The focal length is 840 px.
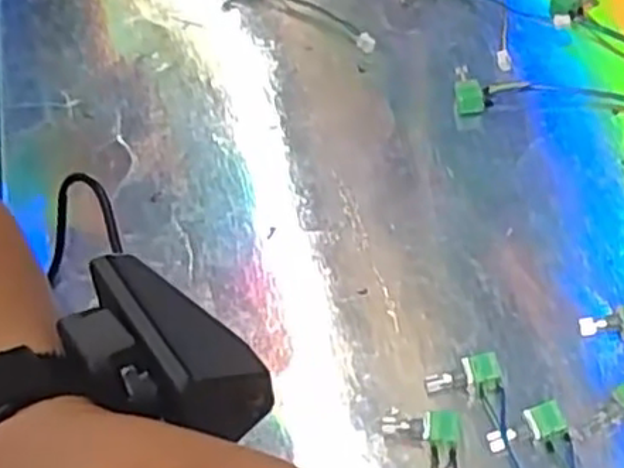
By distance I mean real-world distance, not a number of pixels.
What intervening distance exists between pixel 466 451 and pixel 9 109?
0.913ft

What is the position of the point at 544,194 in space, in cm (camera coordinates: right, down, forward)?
(10.1, -1.7, 35.9)

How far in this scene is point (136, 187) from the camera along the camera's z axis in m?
0.39

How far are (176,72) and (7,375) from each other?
0.23 m

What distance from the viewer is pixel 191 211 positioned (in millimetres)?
376

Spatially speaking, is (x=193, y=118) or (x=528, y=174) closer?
(x=528, y=174)

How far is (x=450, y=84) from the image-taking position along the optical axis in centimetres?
40.3

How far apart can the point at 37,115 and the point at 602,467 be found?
30.3cm

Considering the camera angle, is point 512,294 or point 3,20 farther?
point 3,20

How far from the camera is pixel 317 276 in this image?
0.35 meters

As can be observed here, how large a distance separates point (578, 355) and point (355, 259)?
0.324ft

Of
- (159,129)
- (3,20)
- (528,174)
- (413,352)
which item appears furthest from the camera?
(3,20)

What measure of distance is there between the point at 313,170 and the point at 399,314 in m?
0.09

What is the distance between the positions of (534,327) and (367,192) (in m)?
0.10

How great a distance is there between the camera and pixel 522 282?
0.34m

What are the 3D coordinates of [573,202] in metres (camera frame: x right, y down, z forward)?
(0.114, -0.014, 0.357)

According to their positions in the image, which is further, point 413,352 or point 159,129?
point 159,129

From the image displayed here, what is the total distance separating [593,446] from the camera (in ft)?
0.94

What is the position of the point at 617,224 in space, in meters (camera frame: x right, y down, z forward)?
(0.129, -0.004, 0.346)

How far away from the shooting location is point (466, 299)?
0.33 m

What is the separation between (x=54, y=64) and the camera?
17.45 inches

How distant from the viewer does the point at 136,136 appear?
407 millimetres

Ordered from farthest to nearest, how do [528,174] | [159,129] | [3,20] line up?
1. [3,20]
2. [159,129]
3. [528,174]
